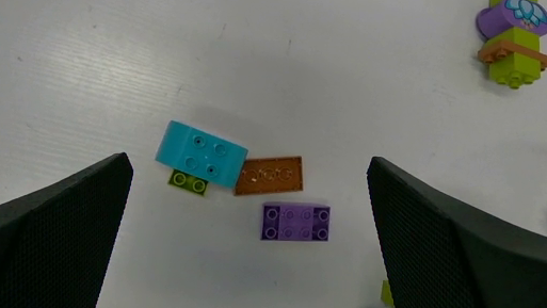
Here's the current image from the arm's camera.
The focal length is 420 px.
Is the cyan brick at (202,151) or the purple brick at (294,221) located closer to the gripper's fingertips? -> The cyan brick
Hey, if I nudge the gripper 280 mm forward, are the fingertips going to end up short of the orange plate at (270,176)? -> No
